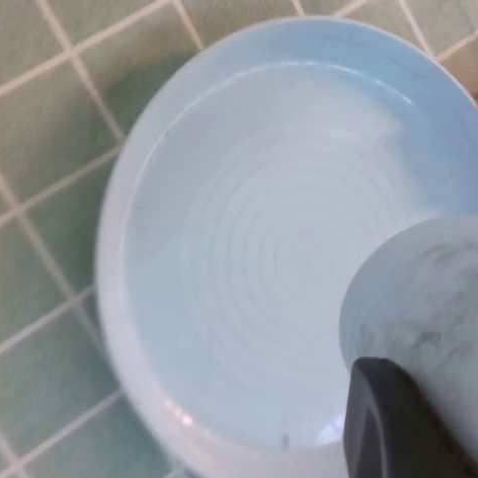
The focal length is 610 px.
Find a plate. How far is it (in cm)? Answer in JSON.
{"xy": [249, 222], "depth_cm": 25.0}
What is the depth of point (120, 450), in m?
0.23
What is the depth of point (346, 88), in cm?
26.4
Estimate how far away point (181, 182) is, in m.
0.24
